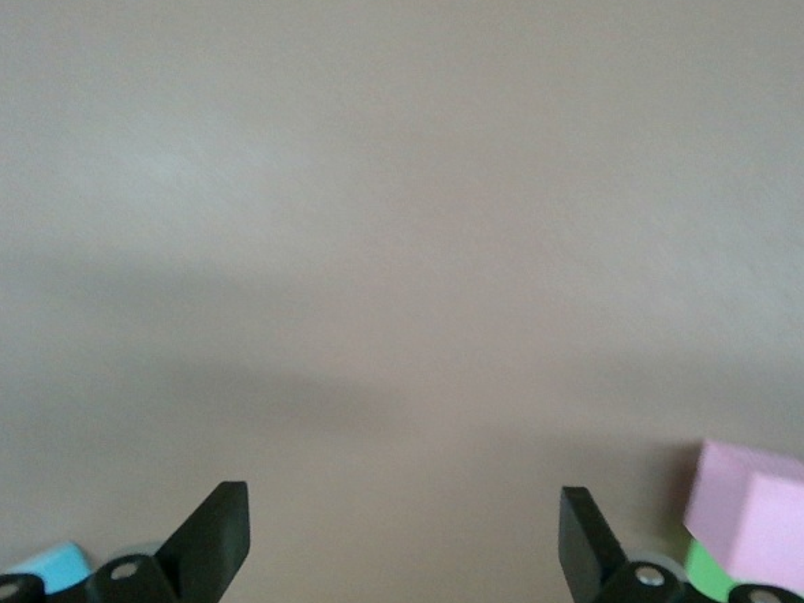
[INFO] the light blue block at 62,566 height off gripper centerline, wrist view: 0.13 m down
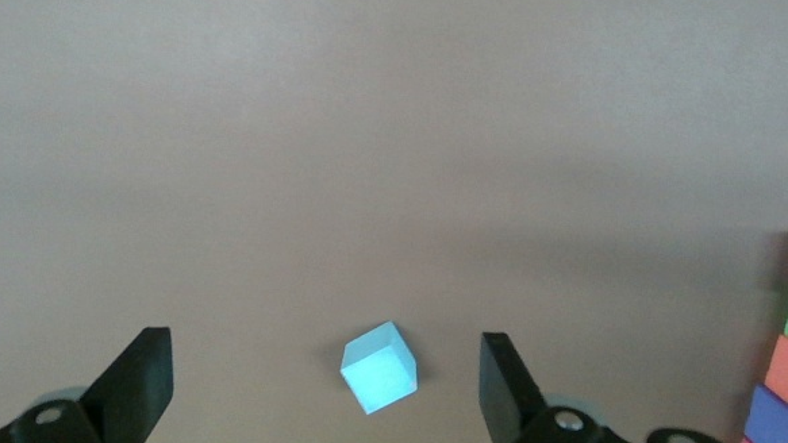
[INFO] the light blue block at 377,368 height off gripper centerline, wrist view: 0.19 m down
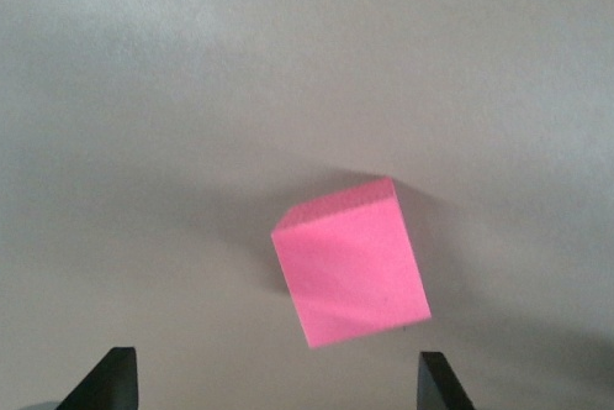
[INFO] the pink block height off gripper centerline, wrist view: 0.03 m up
